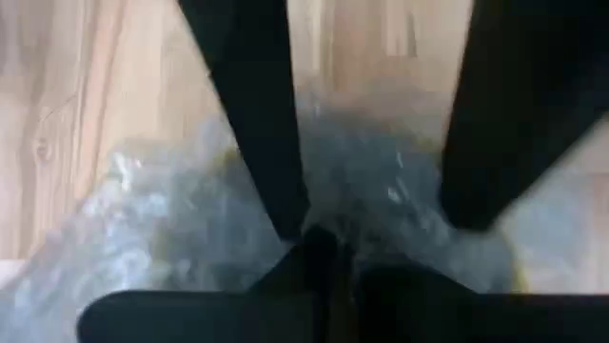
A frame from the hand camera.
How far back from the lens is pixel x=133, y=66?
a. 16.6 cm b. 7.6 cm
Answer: a
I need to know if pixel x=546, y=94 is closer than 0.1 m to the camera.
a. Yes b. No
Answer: a
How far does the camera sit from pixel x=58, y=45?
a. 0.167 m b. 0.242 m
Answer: a
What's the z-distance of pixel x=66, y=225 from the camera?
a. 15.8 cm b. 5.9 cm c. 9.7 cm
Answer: a
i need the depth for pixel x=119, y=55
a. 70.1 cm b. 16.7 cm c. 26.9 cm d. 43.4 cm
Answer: b
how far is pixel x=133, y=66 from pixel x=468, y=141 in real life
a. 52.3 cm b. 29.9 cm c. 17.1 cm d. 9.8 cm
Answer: c
